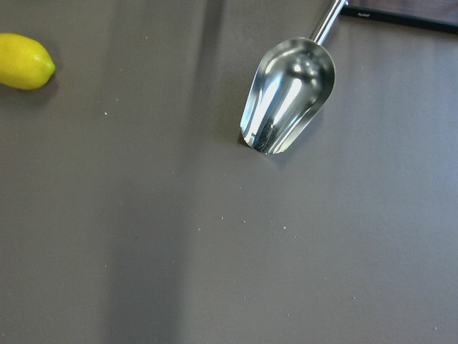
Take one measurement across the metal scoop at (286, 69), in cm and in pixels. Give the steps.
True size ≈ 9.5 cm
Edges: (262, 59), (332, 88)
Apparent size = √((332 − 262)² + (88 − 59)²) = 76 px
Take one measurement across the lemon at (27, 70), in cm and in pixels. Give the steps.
True size ≈ 6.1 cm
Edges: (27, 37), (27, 89)
Apparent size = 89 − 37 = 52 px
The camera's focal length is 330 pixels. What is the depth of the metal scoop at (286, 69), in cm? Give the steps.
Depth = focal length × true size / apparent size = 330 × 9.5 / 76 = 41.2 cm
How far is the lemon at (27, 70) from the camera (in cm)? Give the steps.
Depth = focal length × true size / apparent size = 330 × 6.1 / 52 = 38.7 cm
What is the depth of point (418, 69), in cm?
45.9
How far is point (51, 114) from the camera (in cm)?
43.6
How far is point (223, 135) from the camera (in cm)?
43.8
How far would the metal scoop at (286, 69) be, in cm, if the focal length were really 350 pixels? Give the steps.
Depth = focal length × true size / apparent size = 350 × 9.5 / 76 = 43.8 cm
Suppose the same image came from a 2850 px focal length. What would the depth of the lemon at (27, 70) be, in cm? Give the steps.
Depth = focal length × true size / apparent size = 2850 × 6.1 / 52 = 334.3 cm
